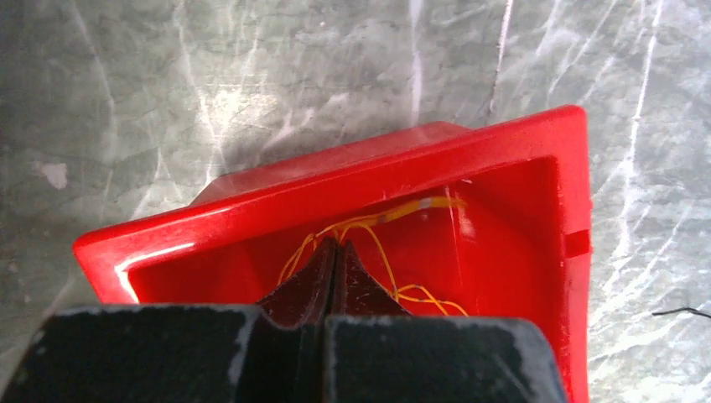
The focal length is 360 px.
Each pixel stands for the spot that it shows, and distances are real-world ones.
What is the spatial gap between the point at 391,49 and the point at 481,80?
4.1 centimetres

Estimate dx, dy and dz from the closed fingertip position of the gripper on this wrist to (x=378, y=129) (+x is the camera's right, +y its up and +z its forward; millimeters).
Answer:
(16, 49, 7)

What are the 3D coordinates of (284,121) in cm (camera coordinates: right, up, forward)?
(-2.9, 3.4, 15.0)

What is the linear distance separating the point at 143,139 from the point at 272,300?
0.102 metres

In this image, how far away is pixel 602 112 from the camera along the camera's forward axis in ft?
0.545

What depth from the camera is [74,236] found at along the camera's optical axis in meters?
0.154

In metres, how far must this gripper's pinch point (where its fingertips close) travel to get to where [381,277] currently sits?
0.035

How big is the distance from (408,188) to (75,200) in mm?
145

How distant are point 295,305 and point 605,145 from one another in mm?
170

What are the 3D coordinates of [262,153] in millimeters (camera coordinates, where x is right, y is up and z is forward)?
(-39, 21, 153)

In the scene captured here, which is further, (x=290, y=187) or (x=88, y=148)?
(x=88, y=148)

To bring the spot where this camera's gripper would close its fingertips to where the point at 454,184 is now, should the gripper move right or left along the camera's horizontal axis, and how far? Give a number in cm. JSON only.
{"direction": "right", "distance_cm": 4.9}

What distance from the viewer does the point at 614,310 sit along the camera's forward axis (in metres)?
0.205

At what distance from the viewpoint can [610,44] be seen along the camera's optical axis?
15.7cm

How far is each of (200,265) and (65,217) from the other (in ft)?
0.275

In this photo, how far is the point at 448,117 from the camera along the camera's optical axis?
0.158 meters

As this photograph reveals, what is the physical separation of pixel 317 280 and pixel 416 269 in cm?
8.8

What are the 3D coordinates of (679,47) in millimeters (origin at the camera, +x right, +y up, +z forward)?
(146, 70, 161)

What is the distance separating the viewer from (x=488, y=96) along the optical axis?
157mm

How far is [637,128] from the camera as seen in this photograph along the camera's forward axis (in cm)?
17.1

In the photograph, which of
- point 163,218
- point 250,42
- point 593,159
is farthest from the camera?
point 593,159

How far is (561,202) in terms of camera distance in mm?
88

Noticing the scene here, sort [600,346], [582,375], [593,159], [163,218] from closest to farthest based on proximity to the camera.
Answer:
[163,218] < [582,375] < [593,159] < [600,346]

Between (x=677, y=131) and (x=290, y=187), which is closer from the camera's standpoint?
(x=290, y=187)

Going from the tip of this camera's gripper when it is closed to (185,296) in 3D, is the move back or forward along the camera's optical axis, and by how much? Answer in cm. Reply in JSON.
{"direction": "back", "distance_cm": 4.8}

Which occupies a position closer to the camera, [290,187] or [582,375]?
[290,187]

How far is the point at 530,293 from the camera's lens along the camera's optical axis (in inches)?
4.50
